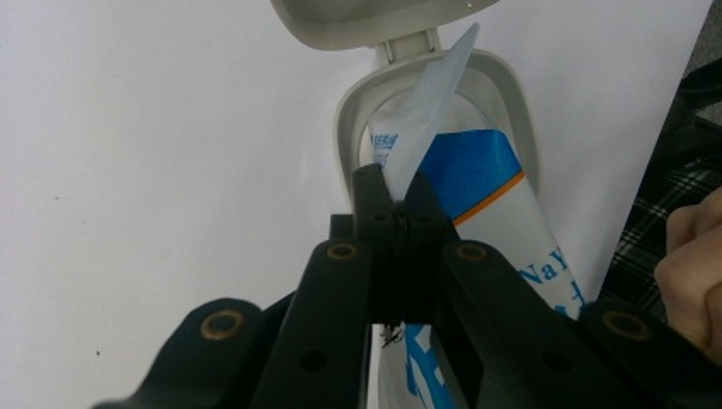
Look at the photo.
### How far from the camera would you say the spot at pixel [232, 207] is?
25 cm.

### Can you estimate how far the spot at pixel [281, 264] is from the spot at pixel [60, 33]?
21 cm.

### Estimate depth: the spot at pixel [489, 26].
23 cm.

### How far back from the lens is the spot at pixel [60, 33]?
24 cm.

